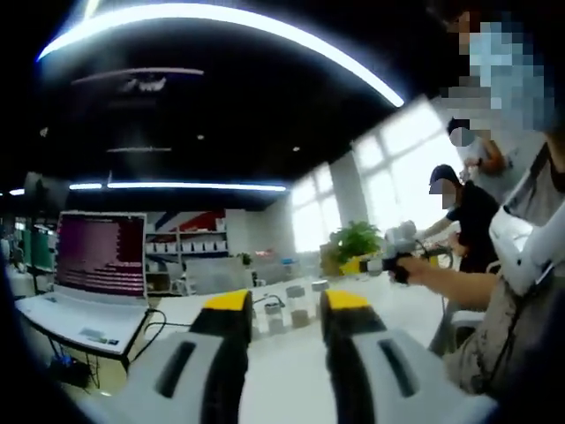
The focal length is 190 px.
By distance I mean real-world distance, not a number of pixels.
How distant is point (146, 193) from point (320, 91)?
486.2 centimetres

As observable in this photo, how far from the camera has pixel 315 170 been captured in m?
4.051

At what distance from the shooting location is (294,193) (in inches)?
187.07

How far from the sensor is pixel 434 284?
27.7cm

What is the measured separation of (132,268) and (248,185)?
12.779ft

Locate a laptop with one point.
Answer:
(97, 265)

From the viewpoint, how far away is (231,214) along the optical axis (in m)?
5.565

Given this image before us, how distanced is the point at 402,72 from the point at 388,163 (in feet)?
4.807

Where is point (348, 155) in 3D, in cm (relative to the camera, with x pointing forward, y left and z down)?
(320.2, -115.4, -100.2)

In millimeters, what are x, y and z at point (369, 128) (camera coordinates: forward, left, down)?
(2734, -1435, -1401)

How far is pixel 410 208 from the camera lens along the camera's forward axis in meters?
2.201

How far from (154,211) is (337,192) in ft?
16.470

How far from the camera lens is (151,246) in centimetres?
400.3

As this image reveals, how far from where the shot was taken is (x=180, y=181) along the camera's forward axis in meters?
3.415

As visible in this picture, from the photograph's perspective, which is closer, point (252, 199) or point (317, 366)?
point (317, 366)

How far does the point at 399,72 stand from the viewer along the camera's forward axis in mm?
1659

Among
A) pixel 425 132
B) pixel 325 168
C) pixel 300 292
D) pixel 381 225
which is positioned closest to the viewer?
pixel 300 292

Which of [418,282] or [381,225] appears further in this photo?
[381,225]
